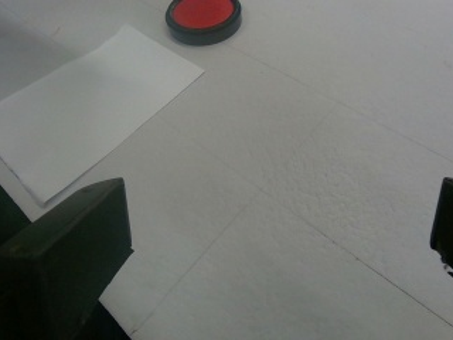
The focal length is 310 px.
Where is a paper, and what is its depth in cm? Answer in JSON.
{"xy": [85, 106], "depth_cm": 24.1}
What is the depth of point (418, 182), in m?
0.192
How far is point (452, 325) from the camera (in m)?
0.152
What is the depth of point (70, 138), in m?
0.227
